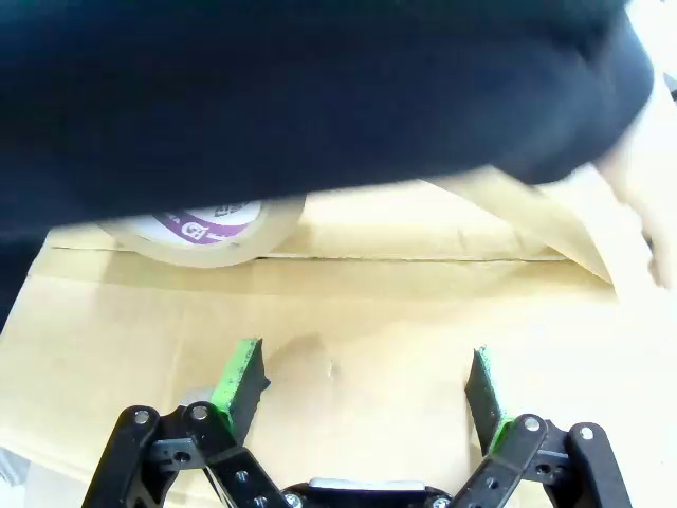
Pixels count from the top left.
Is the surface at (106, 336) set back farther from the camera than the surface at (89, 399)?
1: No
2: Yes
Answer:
2
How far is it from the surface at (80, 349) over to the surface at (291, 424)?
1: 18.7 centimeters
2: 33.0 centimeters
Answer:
1
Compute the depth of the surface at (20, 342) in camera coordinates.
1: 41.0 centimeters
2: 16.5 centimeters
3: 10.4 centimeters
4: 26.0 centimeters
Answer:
4
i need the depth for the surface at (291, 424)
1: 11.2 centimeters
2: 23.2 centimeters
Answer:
2
